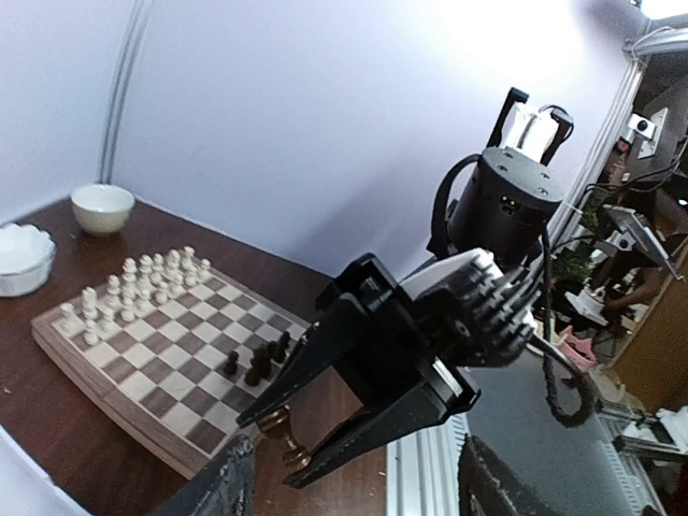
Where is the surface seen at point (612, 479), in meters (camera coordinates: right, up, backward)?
(0.449, -0.368, -0.446)

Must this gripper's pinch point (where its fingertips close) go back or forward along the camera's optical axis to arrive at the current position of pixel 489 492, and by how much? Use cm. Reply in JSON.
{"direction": "back", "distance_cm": 2.5}

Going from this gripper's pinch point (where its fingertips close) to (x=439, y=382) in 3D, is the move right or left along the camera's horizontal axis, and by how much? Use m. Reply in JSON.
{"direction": "right", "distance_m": 0.041}

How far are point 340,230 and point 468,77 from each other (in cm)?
40.7

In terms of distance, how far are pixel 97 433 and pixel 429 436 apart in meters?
0.391

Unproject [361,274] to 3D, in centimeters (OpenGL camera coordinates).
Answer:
(0.4, -0.3, -19.0)

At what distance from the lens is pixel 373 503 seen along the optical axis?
0.324 m

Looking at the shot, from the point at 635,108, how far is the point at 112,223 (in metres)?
1.065

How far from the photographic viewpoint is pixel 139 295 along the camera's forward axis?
1.383ft

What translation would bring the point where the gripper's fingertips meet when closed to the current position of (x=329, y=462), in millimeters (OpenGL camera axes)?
(-12, -34, -53)

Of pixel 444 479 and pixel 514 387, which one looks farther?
pixel 514 387

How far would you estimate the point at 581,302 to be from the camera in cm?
118.0

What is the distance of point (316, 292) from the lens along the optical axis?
25.75 inches

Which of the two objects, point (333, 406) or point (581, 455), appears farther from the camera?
point (581, 455)

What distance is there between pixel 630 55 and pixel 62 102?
1.165 meters

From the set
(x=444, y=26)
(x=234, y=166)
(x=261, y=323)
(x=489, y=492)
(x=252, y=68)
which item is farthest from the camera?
(x=234, y=166)

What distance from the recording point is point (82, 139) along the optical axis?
59.4 cm

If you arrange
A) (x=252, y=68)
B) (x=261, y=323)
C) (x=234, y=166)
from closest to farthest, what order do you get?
(x=261, y=323) → (x=252, y=68) → (x=234, y=166)

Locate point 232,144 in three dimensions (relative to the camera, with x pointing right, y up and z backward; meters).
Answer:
(-0.253, 0.258, -0.694)

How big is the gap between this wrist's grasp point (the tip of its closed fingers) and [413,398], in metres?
0.074

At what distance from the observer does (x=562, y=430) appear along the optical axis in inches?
21.17

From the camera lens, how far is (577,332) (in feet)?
3.697

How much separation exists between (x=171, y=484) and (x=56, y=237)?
1.540ft

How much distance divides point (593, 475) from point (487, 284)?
23.67 inches

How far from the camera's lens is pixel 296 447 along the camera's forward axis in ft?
0.492

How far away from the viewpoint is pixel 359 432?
154mm
